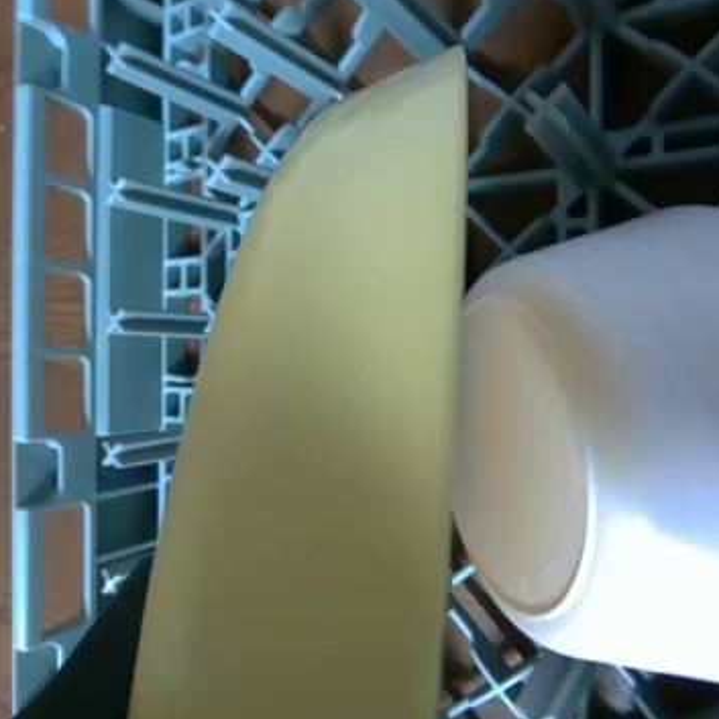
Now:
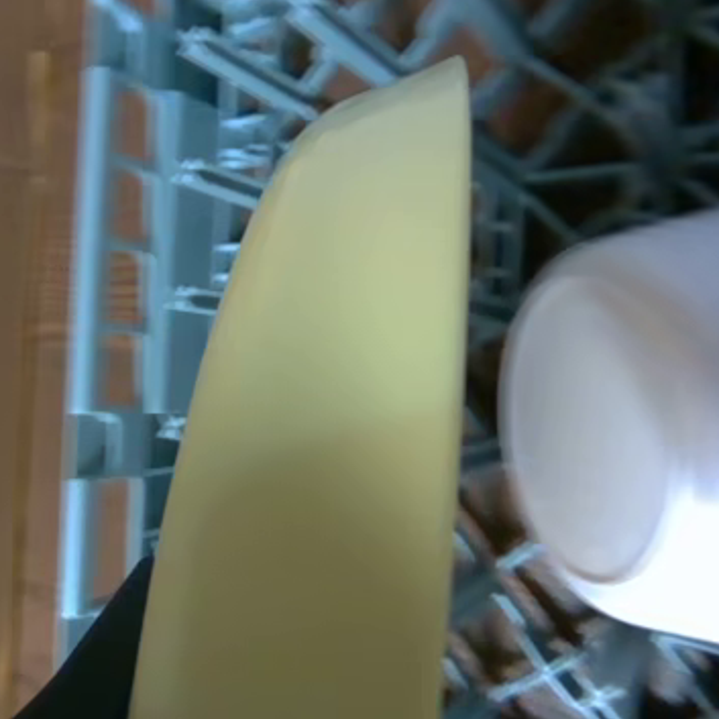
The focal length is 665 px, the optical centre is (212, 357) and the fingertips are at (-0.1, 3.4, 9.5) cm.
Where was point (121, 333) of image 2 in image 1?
[61, 356]
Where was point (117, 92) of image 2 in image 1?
[46, 110]
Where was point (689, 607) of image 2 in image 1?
[619, 635]
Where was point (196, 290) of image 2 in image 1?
[125, 313]
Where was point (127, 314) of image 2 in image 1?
[71, 336]
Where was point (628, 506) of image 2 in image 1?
[558, 531]
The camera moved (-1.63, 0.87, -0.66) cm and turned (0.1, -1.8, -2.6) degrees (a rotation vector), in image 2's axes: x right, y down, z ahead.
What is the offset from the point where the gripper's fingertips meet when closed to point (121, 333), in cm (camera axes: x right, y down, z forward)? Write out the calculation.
Same point in image 1: (61, 356)
Lens distortion: small
Corrected for the turn = (61, 356) rotated by (-0.1, 1.8, 2.6) degrees = (83, 351)
Disparity in x = 83 - 121 = -38 px
Pixels from centre = 83 - 212 = -129 px
Depth = (focal length * move right - pixels from centre * move ahead) / disparity = (665 * (-1.63) - (-129) * (-0.66)) / (-38) = (-1083.95 - 85.14) / (-38) = -1169.09 / (-38) = 30.8 cm
Right of the camera = (x - centre x) * depth / focal length = (121 - 212) * 30.8 / 665 = -4.2 cm
Down from the camera = (y - centre y) * depth / focal length = (333 - 357) * 30.8 / 665 = -1.1 cm
Offset = (right, down, depth) - fingertips = (-4.2, -1.1, 30.8) - (-0.1, 3.4, 9.5) = (-4.1, -4.5, 21.3) cm
Would closing now pinch that exact spot? no
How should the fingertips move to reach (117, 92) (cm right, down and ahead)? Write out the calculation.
Same point in image 1: (46, 110)
Lens distortion: small
Corrected for the turn = (46, 110) rotated by (-0.1, 1.8, 2.6) degrees = (79, 106)
Disparity in x = 79 - 117 = -38 px
Pixels from centre = 79 - 212 = -133 px
Depth = (focal length * move right - pixels from centre * move ahead) / disparity = (665 * (-1.63) - (-133) * (-0.66)) / (-38) = (-1083.95 - 87.78) / (-38) = -1171.73 / (-38) = 30.8 cm
Right of the camera: about -4.5 cm
Down from the camera: about -12.4 cm
Offset = (right, down, depth) - fingertips = (-4.5, -12.4, 30.8) - (-0.1, 3.4, 9.5) = (-4.4, -15.8, 21.3) cm
Would closing now pinch that exact spot? no
